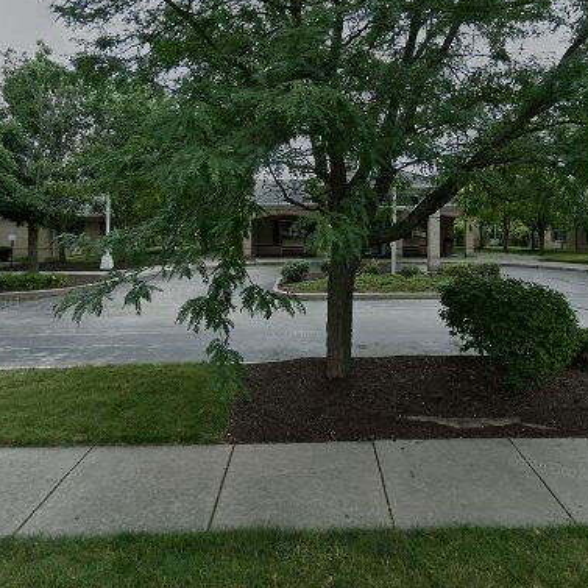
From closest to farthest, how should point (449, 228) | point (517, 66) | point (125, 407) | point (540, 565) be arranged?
point (540, 565)
point (517, 66)
point (125, 407)
point (449, 228)

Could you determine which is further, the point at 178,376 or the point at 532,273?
the point at 532,273

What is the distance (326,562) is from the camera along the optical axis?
331cm

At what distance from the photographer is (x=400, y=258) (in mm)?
27952

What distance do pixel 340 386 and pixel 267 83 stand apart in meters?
3.80

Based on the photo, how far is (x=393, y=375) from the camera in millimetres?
6334

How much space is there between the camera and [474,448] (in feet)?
15.6

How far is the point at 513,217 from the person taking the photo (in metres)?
6.42

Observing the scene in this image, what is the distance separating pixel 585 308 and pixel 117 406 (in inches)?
470

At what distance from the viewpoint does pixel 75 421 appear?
18.3 feet

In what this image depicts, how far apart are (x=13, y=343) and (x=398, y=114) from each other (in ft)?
28.6

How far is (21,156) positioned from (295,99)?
815 inches

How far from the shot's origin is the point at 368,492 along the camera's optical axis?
4096 millimetres

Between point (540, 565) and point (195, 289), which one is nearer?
point (540, 565)

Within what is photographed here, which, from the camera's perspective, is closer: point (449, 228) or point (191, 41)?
point (191, 41)

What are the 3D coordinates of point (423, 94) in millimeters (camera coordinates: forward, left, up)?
(3663, -988, 1526)

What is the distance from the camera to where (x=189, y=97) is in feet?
10.8

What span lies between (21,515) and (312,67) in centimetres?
371

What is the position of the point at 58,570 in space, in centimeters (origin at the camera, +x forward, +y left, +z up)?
(336, 136, -158)

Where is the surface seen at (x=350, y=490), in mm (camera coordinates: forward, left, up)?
(4131, -448, -1477)

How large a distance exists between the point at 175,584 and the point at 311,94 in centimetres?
284

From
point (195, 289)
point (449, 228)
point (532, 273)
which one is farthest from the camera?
point (449, 228)

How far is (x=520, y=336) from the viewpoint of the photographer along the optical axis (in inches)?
210
